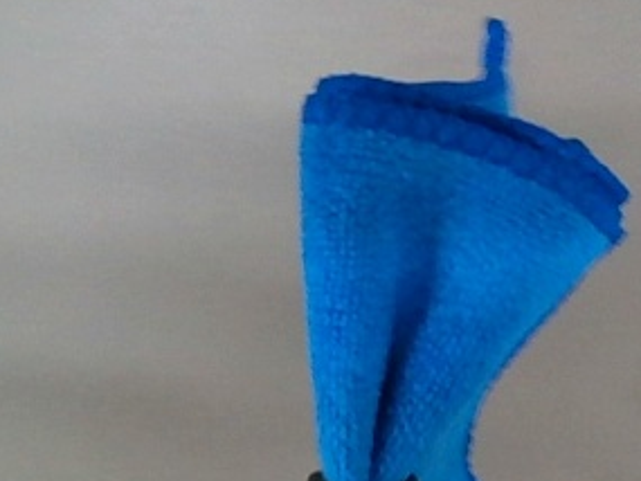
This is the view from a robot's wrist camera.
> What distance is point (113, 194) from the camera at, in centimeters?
48.5 cm.
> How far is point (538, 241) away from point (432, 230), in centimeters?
1.7 cm.
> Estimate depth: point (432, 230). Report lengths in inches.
5.5 in.
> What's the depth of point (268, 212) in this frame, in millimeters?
439 mm.
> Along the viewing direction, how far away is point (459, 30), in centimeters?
37.4 cm.
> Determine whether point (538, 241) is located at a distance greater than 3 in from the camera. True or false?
True.
